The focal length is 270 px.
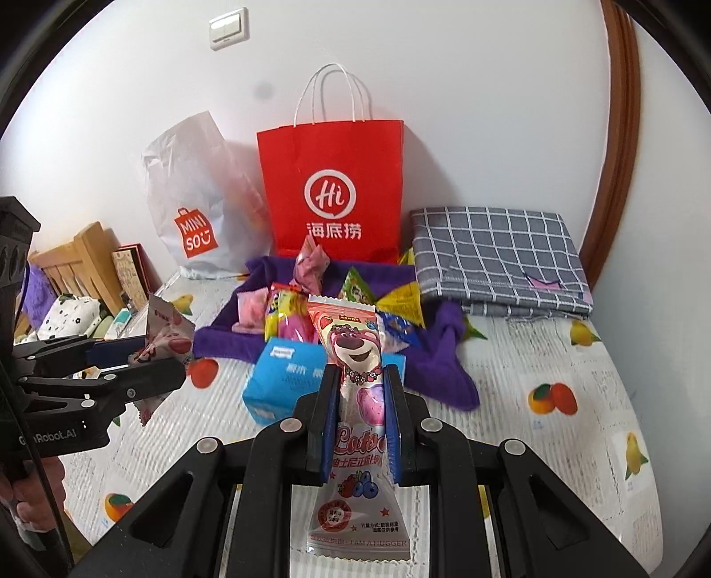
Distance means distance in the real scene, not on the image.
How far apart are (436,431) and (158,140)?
1.656 feet

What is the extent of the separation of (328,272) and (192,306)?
0.867 feet

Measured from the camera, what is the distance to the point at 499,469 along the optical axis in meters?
0.060

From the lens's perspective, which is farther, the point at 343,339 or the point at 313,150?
the point at 313,150

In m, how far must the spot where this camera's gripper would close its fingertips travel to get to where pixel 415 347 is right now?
0.238

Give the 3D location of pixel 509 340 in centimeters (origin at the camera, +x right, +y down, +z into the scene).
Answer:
(22.0, 5.6, 36.2)

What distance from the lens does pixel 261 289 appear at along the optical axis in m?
0.410

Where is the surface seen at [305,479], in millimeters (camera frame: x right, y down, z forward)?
(-16, 51, 66)

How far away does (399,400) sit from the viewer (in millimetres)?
91

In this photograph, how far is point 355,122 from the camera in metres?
0.333

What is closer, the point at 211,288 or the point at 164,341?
the point at 164,341

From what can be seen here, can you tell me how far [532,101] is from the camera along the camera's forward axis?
0.328 metres

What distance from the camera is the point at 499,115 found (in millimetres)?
367

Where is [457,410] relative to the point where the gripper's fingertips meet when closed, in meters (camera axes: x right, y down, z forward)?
(0.108, 0.086, 0.153)

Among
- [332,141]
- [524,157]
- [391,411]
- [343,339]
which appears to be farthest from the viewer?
[524,157]

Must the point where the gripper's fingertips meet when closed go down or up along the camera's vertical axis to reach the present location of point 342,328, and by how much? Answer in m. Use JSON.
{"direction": "up", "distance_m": 0.025}

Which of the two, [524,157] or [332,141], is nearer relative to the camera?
[332,141]

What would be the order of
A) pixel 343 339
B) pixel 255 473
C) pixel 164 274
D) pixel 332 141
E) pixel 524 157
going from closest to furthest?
pixel 255 473
pixel 343 339
pixel 332 141
pixel 524 157
pixel 164 274

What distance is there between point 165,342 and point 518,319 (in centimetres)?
44.5

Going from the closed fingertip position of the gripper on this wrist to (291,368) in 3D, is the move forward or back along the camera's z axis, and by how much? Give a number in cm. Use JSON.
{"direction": "forward", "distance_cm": 13.6}

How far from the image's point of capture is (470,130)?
0.400m

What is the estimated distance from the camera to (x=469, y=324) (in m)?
0.386

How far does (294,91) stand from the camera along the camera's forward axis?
38.2cm

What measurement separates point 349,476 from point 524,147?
1.881ft

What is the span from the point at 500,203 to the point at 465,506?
567mm

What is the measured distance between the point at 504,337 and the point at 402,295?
0.169 m

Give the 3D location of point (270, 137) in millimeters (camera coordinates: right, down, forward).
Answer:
(-140, -257, 353)
